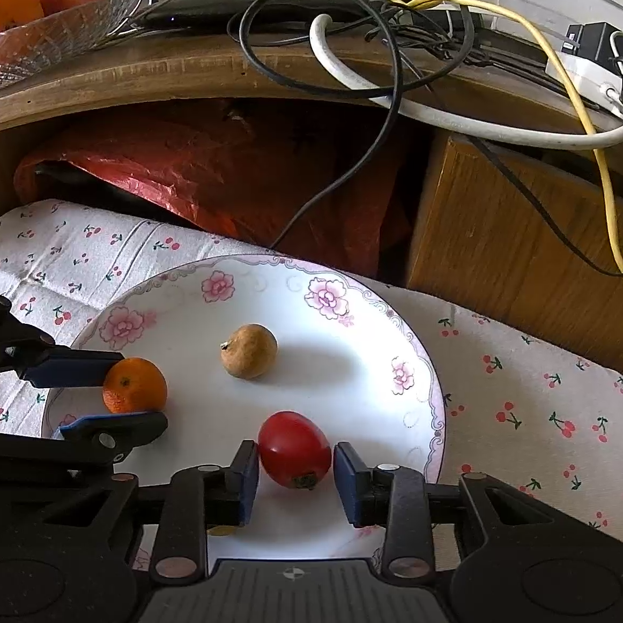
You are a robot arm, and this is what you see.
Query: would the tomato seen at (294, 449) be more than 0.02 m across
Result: Yep
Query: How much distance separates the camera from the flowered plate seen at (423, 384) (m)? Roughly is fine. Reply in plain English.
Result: The distance between the lens and the flowered plate seen at (423, 384) is 0.17 m.
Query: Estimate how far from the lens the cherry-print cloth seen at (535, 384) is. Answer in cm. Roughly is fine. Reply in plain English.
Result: Relative to the camera, the cherry-print cloth seen at (535, 384) sits at a depth of 20 cm.
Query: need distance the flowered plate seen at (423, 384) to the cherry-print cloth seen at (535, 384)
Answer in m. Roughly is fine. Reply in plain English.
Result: In the real scene, the flowered plate seen at (423, 384) and the cherry-print cloth seen at (535, 384) are separated by 0.08 m, point to point.
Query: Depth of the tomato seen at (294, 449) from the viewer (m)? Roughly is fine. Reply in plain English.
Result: From where the picture was taken, the tomato seen at (294, 449) is about 0.15 m away.
